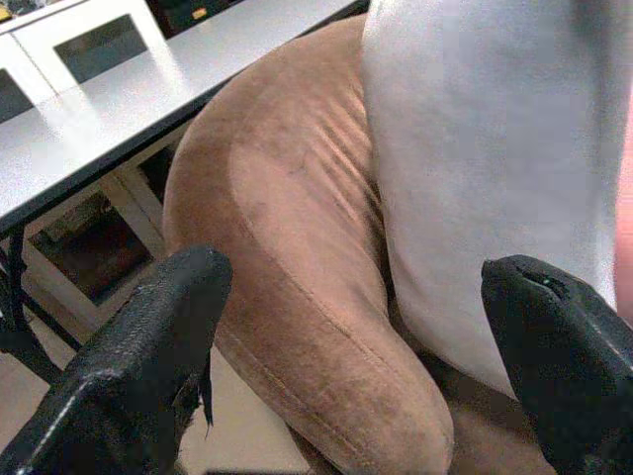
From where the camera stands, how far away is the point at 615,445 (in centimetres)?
6.3

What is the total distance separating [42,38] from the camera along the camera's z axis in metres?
0.972

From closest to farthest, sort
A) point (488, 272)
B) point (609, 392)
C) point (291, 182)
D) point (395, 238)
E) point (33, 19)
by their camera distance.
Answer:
point (609, 392), point (488, 272), point (395, 238), point (291, 182), point (33, 19)

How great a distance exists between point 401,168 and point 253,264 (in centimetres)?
16.6

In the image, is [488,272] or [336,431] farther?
[336,431]

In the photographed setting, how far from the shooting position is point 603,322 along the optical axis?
0.220 ft

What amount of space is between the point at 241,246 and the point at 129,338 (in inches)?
13.54

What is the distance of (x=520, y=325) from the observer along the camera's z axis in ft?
0.275

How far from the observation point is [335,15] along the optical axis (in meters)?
0.787

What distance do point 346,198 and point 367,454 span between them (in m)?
0.340

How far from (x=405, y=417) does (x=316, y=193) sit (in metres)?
0.295

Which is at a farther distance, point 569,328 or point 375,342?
point 375,342

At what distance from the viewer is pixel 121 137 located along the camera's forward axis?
1.921 ft

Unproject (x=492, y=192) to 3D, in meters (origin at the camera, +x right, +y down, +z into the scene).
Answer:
(0.126, -0.034, 0.302)

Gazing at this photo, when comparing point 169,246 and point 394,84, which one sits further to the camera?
point 169,246

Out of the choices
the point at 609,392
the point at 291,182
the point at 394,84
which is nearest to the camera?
the point at 609,392

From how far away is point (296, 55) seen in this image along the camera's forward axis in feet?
2.061

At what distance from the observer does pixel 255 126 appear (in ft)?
1.748

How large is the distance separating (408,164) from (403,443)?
251 mm

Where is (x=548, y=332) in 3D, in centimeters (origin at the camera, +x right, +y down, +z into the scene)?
(4.2, 1.8, 7.5)

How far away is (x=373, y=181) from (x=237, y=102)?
0.234 m

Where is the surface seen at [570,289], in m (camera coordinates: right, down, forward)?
(0.046, 0.010, 0.076)

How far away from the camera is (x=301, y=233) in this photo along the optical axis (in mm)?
451
